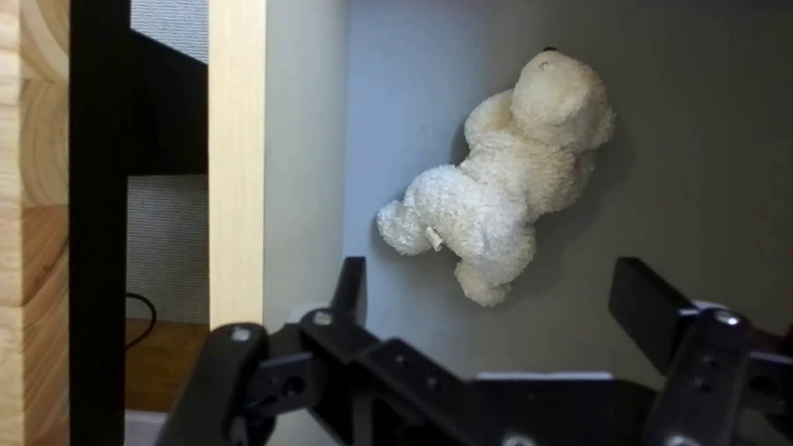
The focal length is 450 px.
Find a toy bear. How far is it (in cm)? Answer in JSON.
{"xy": [495, 186], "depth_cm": 31.1}
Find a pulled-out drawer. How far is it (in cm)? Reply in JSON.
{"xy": [236, 154], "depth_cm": 21.1}
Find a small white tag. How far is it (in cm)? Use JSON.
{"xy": [433, 238], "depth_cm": 33.8}
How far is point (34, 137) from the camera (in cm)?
23.0
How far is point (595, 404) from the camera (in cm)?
8.8
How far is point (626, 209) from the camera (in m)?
0.372
